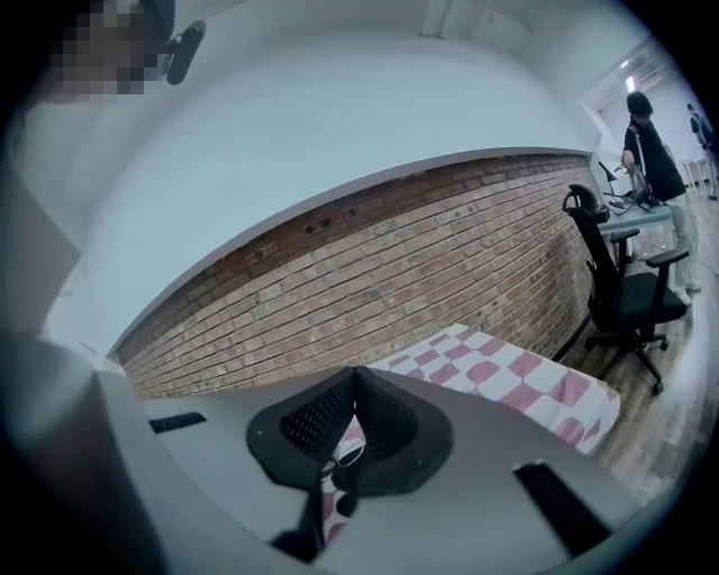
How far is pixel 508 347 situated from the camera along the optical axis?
0.380 meters

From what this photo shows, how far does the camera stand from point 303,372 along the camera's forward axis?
67.5 cm

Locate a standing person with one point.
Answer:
(651, 147)

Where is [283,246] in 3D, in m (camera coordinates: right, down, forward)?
(-0.323, -0.161, 0.667)

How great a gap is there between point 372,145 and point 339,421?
2.461ft

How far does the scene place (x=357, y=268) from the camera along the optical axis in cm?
67.5

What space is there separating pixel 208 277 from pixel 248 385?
56.0cm

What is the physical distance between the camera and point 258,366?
2.200 ft

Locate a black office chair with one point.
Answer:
[624, 293]

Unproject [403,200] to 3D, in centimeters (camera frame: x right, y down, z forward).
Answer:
(18.5, -36.3, 67.5)

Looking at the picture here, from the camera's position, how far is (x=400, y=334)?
0.681 meters

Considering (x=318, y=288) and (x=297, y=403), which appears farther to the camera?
(x=318, y=288)

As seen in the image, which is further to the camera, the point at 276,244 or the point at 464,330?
the point at 276,244

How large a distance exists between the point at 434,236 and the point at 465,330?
407 millimetres

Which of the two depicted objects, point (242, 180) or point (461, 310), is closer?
point (242, 180)

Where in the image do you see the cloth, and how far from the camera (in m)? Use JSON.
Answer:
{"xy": [506, 372], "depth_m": 0.310}

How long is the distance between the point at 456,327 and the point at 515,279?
44.3cm

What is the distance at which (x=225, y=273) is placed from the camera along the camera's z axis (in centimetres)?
66.2

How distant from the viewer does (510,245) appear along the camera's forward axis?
2.263ft

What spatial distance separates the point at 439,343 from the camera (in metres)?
0.594
